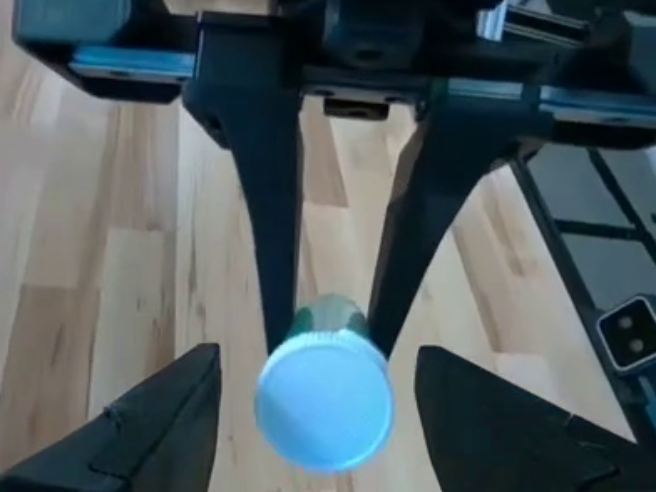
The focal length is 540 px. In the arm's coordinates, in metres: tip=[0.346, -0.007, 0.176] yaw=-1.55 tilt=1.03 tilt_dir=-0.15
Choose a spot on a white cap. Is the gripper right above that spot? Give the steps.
White cap: at (322, 404)
Going straight down, the gripper lands at: (327, 375)
Error right in the picture ≈ 0.000 m
Error up in the picture ≈ -0.004 m
Picture right, in the arm's axes = (cos(yaw), sin(yaw)) = (cos(-1.55), sin(-1.55)) = (0.021, -1.000)
Picture up, in the arm's axes = (-sin(yaw), cos(yaw)) = (1.000, 0.021)
Move = error right × picture right + error up × picture up = 0.000 × (0.021, -1.000) + (-0.004) × (1.000, 0.021) = (-0.004, 0.000) m
Target = tip + move = (0.346, -0.007) + (-0.004, 0.000) = (0.342, -0.007) m
Length of the move = √((-0.004)² + 0.000²) = 0.004 m
Lined up (within 0.02 m)? 0.004 < 0.02, so yes
